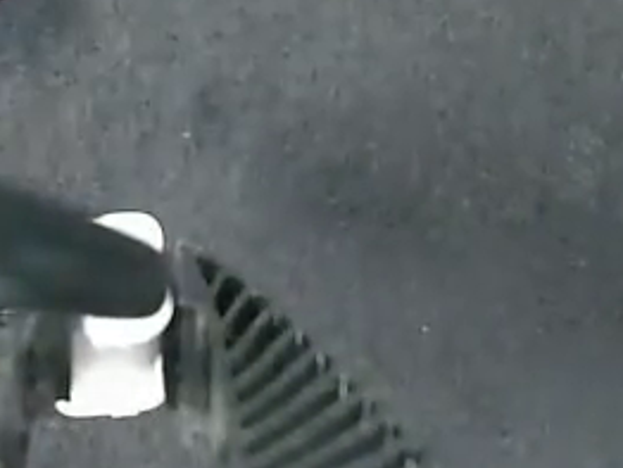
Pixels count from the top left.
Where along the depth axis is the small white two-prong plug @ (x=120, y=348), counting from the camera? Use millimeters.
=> 122 millimeters
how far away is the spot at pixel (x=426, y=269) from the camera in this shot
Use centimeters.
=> 20.0 centimeters
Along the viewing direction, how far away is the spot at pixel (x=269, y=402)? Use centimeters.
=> 10.4 centimeters
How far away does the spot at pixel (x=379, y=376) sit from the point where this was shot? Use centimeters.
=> 19.9 centimeters
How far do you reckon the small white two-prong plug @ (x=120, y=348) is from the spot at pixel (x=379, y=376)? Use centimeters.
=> 8.4 centimeters
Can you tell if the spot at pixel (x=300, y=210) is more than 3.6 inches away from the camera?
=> yes
